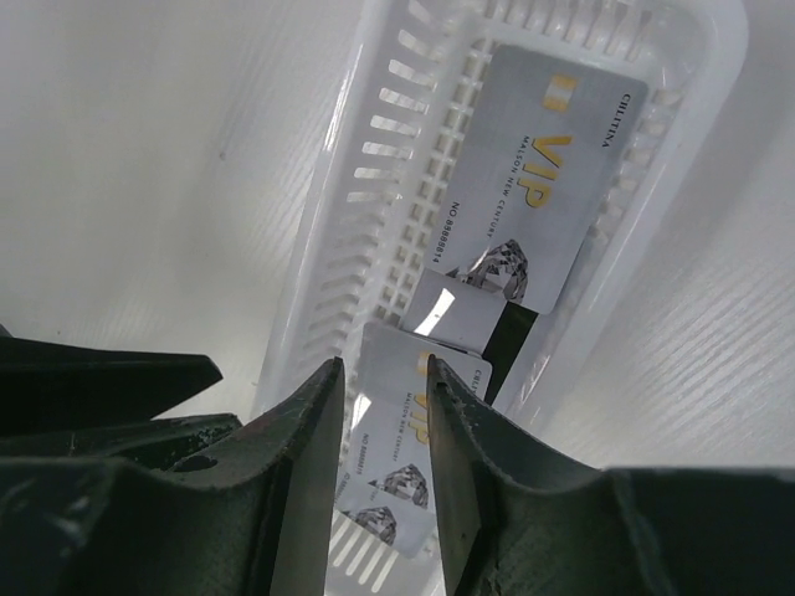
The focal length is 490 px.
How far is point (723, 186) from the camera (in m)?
0.157
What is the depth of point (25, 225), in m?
0.308
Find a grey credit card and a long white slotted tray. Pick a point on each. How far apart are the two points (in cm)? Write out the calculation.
Grey credit card: pixel (553, 121), depth ≈ 17.0 cm
Long white slotted tray: pixel (420, 55), depth ≈ 18.6 cm
Difference in the image plane ≈ 5.6 cm
Depth difference = 18.6 - 17.0 = 1.6 cm
Distance = √(difference in the image plane² + depth difference²) = √(5.6² + 1.6²) = 5.8 cm
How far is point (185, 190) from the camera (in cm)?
24.9
